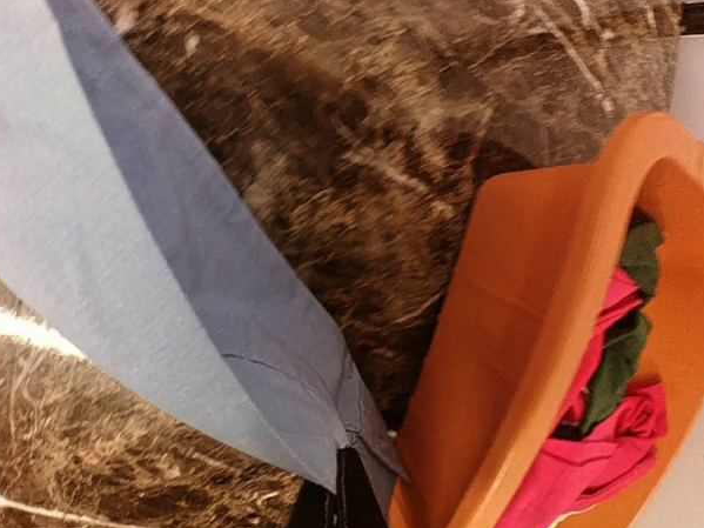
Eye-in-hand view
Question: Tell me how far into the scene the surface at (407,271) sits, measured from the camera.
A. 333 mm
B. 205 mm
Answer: B

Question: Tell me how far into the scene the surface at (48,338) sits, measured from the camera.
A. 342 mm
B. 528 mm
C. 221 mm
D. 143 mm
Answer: D

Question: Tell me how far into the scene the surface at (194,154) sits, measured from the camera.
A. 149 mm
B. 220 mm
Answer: A

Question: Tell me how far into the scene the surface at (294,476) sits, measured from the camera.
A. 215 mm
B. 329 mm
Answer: A

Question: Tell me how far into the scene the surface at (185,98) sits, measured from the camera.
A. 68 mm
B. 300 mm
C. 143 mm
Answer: C

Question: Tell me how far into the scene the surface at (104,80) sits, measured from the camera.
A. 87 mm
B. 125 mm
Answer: B

